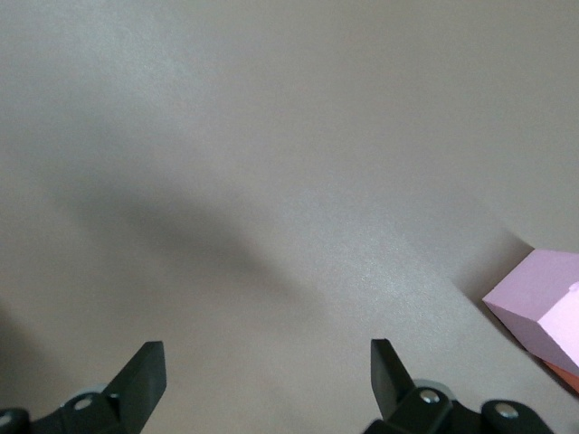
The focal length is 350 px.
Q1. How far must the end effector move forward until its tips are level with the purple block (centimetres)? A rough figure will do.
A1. About 7 centimetres

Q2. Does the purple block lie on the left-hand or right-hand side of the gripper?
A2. Right

